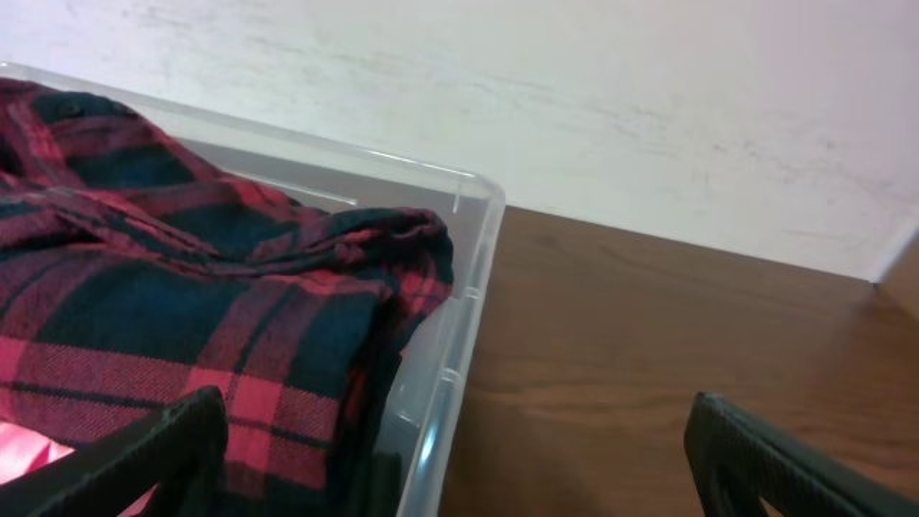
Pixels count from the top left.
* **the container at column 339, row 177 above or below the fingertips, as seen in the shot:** Above.
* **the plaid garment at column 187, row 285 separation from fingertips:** 12.5 centimetres.
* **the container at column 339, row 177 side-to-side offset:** 8.5 centimetres left.
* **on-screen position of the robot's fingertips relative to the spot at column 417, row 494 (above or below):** Above.
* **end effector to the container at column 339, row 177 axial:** 25.7 centimetres.
